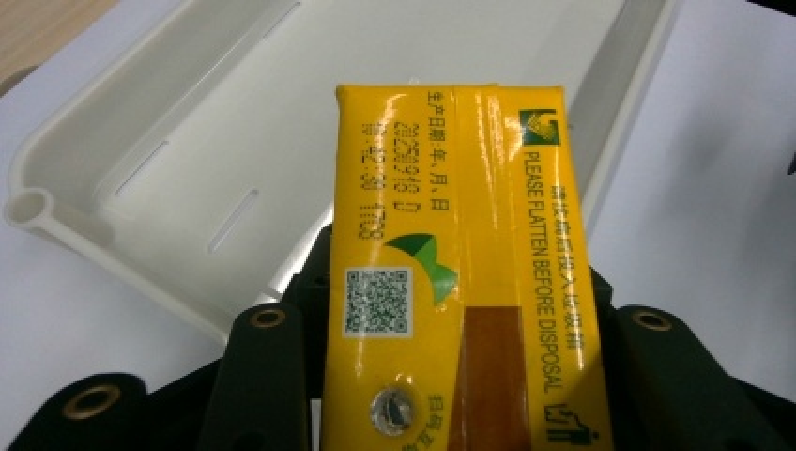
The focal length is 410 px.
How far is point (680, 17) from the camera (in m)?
0.253
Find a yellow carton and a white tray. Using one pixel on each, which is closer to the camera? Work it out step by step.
Yellow carton: at (466, 361), depth: about 6.8 cm
White tray: at (173, 175), depth: about 19.9 cm
Comparison: 6.8 < 19.9
Closer to the camera: yellow carton
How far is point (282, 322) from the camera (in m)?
0.072
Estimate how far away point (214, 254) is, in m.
0.184
